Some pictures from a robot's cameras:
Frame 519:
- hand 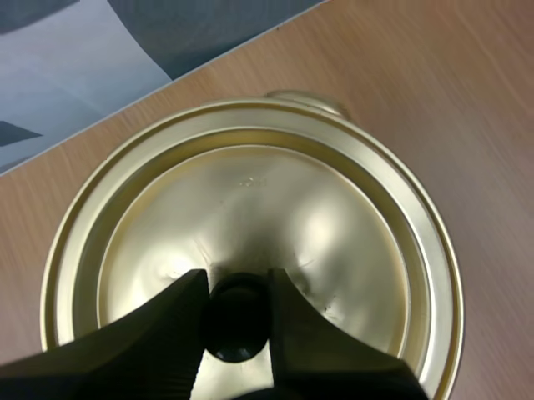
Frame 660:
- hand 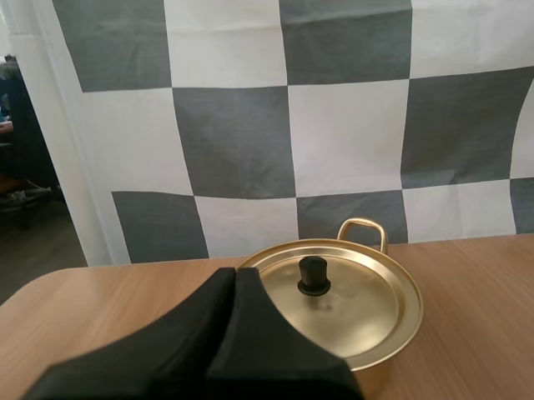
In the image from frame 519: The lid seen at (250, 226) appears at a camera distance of 14 centimetres.
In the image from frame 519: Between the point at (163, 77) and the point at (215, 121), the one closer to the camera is the point at (215, 121).
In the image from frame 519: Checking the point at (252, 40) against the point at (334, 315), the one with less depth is the point at (334, 315).
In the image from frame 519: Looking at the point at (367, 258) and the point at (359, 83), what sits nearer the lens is the point at (367, 258).
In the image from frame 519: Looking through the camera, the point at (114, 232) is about 14 centimetres away.
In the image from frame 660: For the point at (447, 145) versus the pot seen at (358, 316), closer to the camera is the pot seen at (358, 316).
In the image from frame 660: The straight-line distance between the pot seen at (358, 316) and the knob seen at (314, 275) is 4 centimetres.
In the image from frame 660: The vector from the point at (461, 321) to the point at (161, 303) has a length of 33 centimetres.
